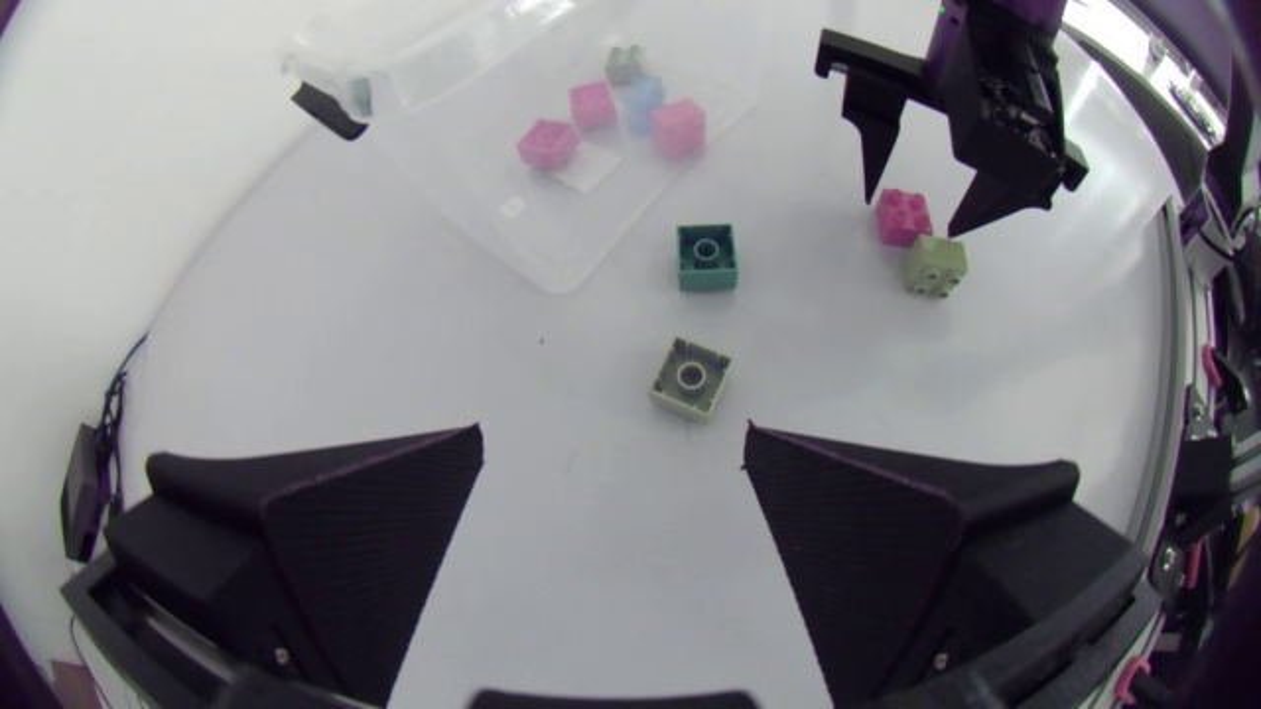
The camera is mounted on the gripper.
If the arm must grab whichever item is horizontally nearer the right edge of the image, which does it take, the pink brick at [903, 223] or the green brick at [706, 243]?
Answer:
the pink brick
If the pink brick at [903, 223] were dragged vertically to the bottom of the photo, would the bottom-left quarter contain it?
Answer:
no
